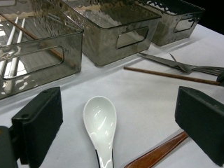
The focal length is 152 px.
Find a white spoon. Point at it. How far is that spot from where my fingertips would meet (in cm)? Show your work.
Where the fingertips would meet: at (119, 94), depth ≈ 11.4 cm
White spoon: at (99, 121), depth ≈ 18.9 cm
Forward = object depth − fingertip depth = 18.9 − 11.4 = 7.5 cm
Right of the fingertips ≈ -1.9 cm
Down from the fingertips ≈ 3.9 cm
Distance = √(forward² + right² + down²) = √(7.5² + (-1.9)² + 3.9²) = 8.7 cm
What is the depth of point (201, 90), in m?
0.28
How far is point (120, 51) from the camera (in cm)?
28.9
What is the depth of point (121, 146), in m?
0.18
